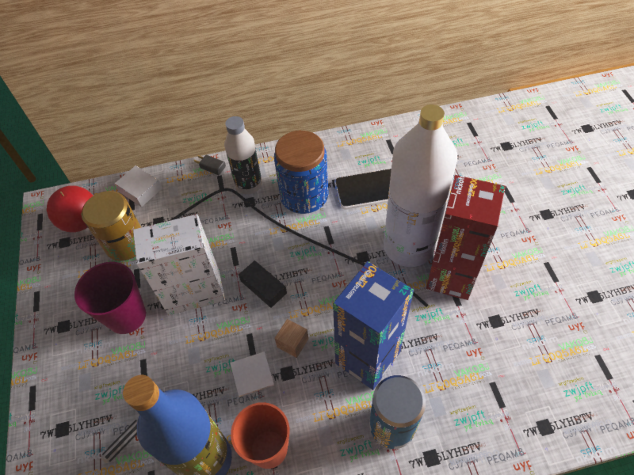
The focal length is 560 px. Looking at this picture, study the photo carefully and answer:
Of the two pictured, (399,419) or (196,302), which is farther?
(196,302)

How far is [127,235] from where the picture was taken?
0.92 m

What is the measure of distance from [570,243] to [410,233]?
0.31 meters

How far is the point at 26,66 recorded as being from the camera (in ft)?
3.63

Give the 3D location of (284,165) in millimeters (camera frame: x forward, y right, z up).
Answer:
(909, -54, 118)

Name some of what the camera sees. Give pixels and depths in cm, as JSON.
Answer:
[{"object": "block", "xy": [292, 338], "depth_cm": 83.8}, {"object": "phone", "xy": [363, 188], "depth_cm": 102.4}, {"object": "bottle", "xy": [177, 429], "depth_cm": 59.3}, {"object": "can", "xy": [396, 411], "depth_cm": 68.7}]

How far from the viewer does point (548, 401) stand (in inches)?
31.73

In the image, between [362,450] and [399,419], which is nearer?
[399,419]

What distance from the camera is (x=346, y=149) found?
1090 mm

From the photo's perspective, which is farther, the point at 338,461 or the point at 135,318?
the point at 135,318

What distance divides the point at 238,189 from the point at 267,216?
0.09 meters

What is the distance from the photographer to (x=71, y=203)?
0.95 meters

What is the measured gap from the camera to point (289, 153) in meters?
0.92

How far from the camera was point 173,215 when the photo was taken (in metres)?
1.02

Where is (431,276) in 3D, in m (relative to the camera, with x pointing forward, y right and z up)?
(0.876, 0.180, -0.062)

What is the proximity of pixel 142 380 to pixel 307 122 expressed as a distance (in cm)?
99.1

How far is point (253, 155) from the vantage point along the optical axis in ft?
3.18

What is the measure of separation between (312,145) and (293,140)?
34 millimetres
